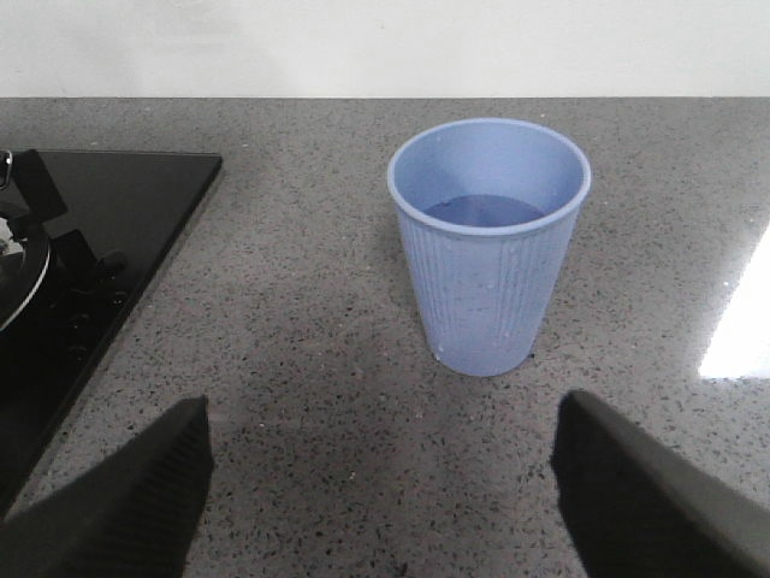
To line up with the light-blue ribbed cup at pixel (485, 271), the gripper must shift right.
The fingertips would draw level with the light-blue ribbed cup at pixel (485, 271) after a forward move of 116 millimetres.
